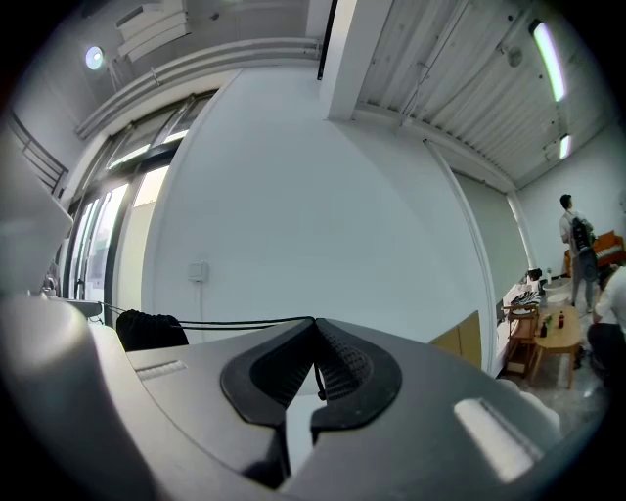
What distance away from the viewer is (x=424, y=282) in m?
0.719

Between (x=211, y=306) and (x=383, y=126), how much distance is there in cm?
195.2

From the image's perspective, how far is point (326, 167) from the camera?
849 mm

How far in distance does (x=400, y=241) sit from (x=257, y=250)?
76.3cm

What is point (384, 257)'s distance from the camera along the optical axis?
724 millimetres

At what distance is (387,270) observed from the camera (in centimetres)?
70.6

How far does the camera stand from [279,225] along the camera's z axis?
2.293ft

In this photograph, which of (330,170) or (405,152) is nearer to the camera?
(330,170)

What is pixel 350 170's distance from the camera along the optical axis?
34.29 inches

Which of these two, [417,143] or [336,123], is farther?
[417,143]

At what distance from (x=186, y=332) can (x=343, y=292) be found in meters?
0.758

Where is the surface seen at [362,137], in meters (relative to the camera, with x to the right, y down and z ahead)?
(0.406, -0.889, 1.015)

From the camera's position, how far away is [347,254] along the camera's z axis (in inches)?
27.58

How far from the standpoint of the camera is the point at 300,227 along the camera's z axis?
2.328 feet

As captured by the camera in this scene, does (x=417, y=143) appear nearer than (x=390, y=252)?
No

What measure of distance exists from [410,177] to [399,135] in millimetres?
633

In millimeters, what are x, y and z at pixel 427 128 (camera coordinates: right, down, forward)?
(1338, -1366, 1173)
